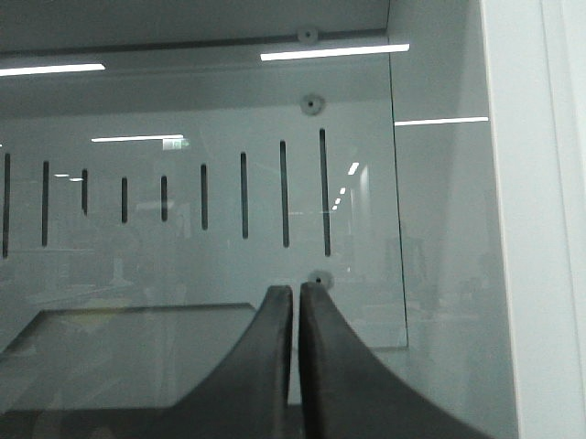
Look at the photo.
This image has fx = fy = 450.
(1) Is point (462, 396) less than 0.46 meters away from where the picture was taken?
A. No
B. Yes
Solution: B.
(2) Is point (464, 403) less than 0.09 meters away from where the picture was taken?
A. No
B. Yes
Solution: A.
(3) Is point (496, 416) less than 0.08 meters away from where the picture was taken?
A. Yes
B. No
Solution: B.
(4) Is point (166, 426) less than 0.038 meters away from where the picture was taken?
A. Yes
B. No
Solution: B.
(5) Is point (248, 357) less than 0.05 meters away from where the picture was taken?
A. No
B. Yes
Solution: A.
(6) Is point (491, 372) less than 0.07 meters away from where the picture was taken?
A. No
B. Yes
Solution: A.
